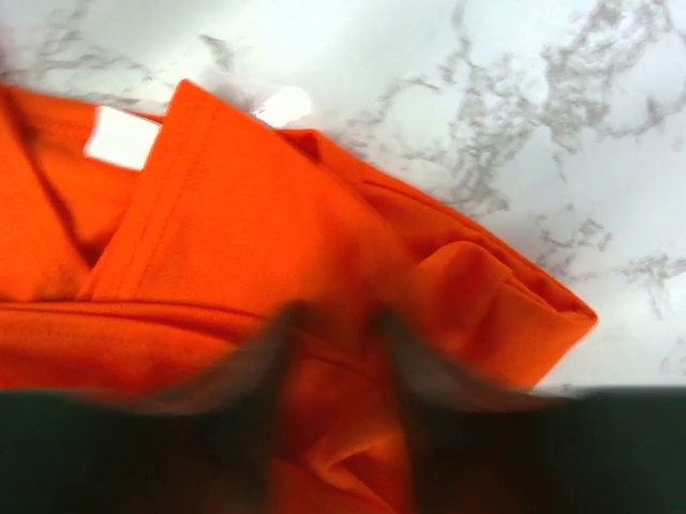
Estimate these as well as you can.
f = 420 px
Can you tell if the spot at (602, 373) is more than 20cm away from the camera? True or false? false
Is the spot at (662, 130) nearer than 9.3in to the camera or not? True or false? true
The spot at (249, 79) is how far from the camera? About 14.1cm.
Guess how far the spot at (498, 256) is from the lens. The spot at (498, 256) sits about 14.0cm away.
